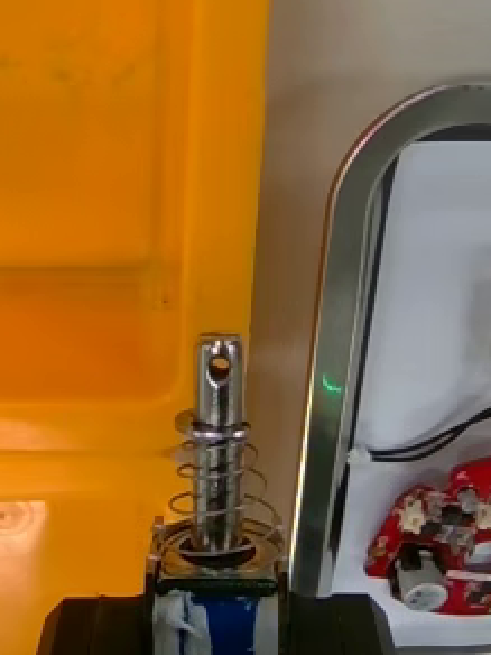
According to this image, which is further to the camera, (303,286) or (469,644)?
(469,644)

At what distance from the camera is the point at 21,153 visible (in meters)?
0.25

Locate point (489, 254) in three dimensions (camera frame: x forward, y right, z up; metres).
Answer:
(0.285, 0.079, 0.024)

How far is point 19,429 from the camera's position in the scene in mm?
219

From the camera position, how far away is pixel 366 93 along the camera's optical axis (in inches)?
10.10

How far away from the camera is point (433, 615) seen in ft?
1.19

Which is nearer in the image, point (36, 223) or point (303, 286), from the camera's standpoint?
point (36, 223)

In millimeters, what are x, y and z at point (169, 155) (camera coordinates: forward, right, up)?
(237, -21, 47)

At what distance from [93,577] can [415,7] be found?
22.6cm

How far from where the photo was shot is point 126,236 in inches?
10.55

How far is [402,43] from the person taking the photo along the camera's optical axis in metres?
0.25

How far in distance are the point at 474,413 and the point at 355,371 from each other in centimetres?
4.9

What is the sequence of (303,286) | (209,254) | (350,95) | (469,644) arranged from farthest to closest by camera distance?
(469,644) > (303,286) > (350,95) > (209,254)

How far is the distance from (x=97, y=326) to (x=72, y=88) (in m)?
0.07

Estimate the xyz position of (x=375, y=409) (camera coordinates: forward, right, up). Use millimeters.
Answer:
(309, 44, -27)

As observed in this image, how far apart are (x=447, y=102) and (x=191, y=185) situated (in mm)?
81

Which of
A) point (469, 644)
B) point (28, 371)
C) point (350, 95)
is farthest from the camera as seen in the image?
point (469, 644)

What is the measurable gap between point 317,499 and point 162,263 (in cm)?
10.0

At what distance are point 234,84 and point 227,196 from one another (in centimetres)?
2.5

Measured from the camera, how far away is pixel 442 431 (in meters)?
0.32

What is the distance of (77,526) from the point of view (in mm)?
319

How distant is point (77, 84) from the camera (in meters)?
0.24
